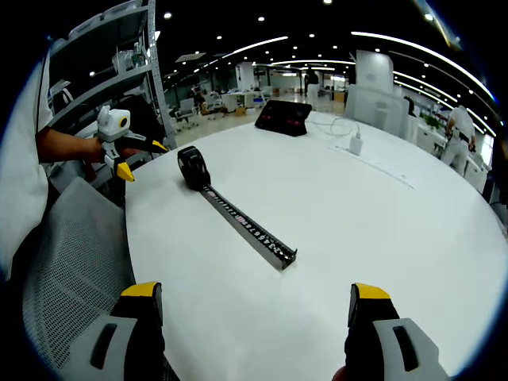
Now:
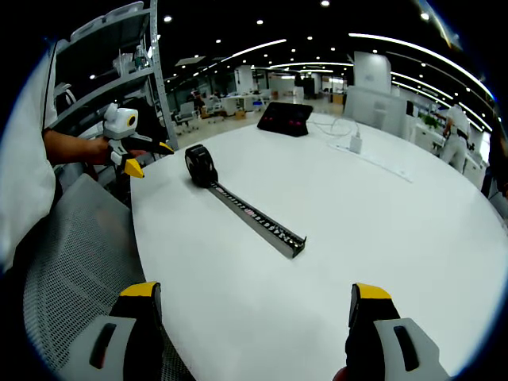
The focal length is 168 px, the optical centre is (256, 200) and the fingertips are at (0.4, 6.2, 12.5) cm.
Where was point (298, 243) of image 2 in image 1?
[289, 255]
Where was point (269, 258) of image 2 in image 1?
[259, 268]
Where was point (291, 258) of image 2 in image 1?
[281, 270]
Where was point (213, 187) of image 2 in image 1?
[205, 191]
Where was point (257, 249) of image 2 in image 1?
[246, 259]
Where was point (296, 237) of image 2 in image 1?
[287, 249]
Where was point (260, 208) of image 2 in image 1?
[251, 215]
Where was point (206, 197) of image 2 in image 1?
[198, 200]
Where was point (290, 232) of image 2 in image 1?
[281, 243]
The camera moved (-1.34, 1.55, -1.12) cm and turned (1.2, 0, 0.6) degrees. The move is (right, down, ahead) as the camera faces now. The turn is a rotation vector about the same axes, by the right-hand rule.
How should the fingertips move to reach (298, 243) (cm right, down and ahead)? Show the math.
Match in image 1: (289, 255)
Lens distortion: small
Corrected for the turn = (289, 255) rotated by (-1.2, 0, -0.6) degrees = (290, 259)
Disparity in y = 259 - 243 = 16 px
Pixels from centre = 259 - 200 = 59 px
Depth = (focal length · move down - pixels from centre · move ahead) / disparity = (168 · 1.55 - 59 · (-1.12)) / 16 = (260.4 - (-66.08)) / 16 = 326.48 / 16 = 20.4 cm
Right of the camera ≈ 5.3 cm
Down from the camera ≈ 5.4 cm
From the fingertips = (right, down, depth) - fingertips = (5.3, 5.4, 20.4) - (0.4, 6.2, 12.5) = (4.9, -0.8, 7.9) cm
Between the fingers? no
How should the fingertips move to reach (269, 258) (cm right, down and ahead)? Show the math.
Match in image 1: (259, 268)
Lens distortion: too large to triangulate
Depth by eye ≈ 20.2 cm
Right of the camera ≈ 1.6 cm
Down from the camera ≈ 7.2 cm
From the fingertips = (right, down, depth) - fingertips = (1.6, 7.2, 20.2) - (0.4, 6.2, 12.5) = (1.2, 1.0, 7.7) cm
Between the fingers? no
